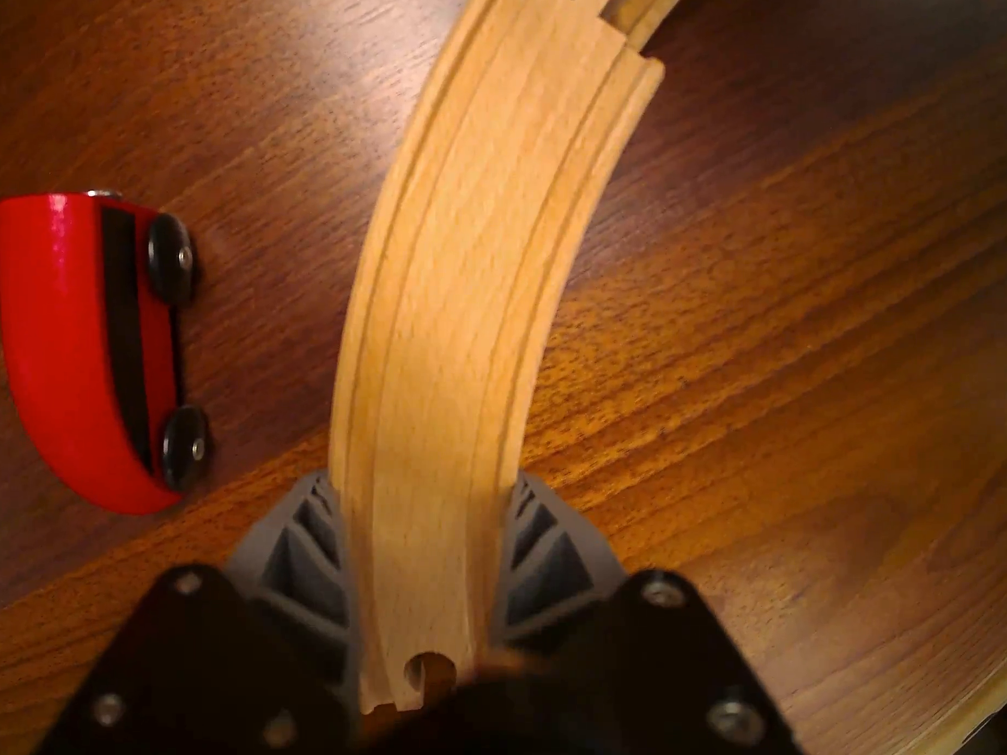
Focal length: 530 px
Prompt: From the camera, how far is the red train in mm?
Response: 88

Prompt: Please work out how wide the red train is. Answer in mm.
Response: 36

